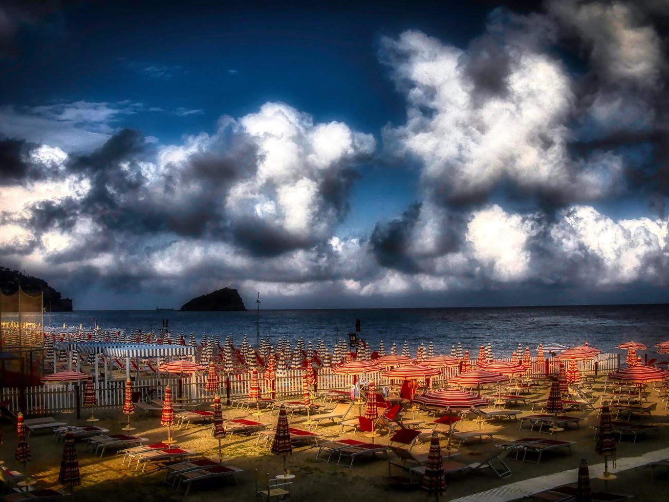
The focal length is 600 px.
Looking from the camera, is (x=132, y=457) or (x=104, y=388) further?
(x=104, y=388)

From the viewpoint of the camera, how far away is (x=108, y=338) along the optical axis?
52.9m

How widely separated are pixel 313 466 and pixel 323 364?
1367 centimetres

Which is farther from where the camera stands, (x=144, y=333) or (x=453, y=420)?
(x=144, y=333)

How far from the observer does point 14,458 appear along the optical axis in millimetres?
13788

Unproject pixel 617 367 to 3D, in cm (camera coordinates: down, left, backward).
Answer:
(607, -1476, -3170)

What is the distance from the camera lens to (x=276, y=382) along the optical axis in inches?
900

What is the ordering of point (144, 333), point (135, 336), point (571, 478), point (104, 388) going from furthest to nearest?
1. point (144, 333)
2. point (135, 336)
3. point (104, 388)
4. point (571, 478)

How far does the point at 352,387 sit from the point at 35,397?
10.3m

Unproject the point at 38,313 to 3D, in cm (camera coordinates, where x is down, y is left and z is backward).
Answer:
(233, 1097, -2226)

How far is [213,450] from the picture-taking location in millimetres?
14460

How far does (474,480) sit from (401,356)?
13.6m

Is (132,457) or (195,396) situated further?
(195,396)

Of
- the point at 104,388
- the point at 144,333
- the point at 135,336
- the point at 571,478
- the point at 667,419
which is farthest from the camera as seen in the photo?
the point at 144,333

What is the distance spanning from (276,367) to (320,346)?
7.59m

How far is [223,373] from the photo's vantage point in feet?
99.3

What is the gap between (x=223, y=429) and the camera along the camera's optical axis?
1420 cm

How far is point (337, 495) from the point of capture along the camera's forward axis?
35.7 ft

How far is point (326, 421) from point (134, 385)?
7.75m

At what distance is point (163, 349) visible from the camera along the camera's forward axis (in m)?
33.9

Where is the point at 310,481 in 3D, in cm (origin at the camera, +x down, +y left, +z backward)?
(450, 47, -1178)

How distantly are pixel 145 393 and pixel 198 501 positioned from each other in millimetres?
11559

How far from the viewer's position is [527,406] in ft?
68.3
